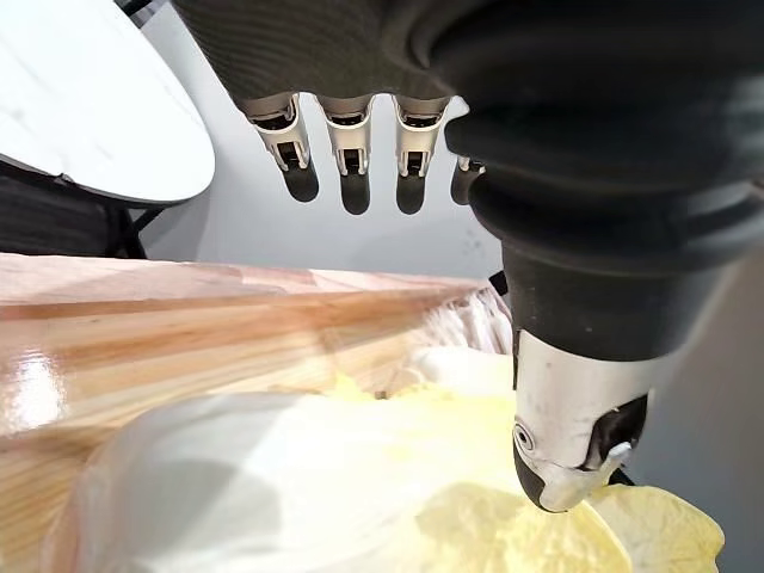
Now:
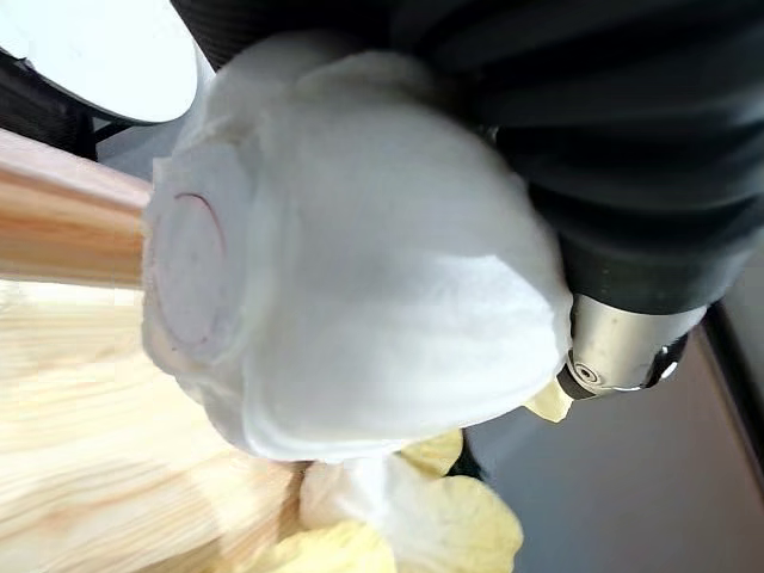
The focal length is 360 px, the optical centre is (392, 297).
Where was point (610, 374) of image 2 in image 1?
on the gripper
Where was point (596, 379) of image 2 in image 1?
on the gripper
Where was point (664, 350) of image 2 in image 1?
on the gripper
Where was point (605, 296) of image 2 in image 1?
on the gripper
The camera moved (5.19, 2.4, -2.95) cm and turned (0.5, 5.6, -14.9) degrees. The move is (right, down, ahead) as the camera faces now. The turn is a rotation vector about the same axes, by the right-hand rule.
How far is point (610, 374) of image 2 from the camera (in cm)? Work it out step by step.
In image 1: it moves with the camera, so can't triangulate
Depth by eye ≈ 8.2 cm
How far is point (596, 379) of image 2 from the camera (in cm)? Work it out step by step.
In image 1: it moves with the camera, so can't triangulate
Depth by eye ≈ 8.6 cm
